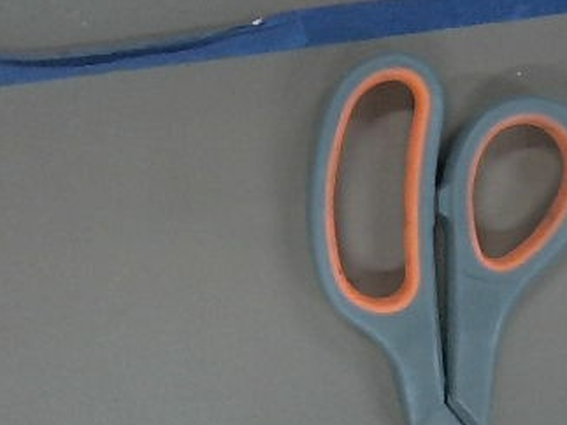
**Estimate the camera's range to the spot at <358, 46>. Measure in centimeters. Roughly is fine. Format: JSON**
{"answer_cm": 22}

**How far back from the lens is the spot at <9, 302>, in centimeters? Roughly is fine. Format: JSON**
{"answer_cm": 22}

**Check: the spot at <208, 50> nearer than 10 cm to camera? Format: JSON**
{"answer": false}

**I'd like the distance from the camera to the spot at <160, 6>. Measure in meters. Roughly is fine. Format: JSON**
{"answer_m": 0.22}

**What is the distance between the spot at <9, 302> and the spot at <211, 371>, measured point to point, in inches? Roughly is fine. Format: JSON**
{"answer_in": 2}

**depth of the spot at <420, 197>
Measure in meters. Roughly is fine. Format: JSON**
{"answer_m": 0.22}

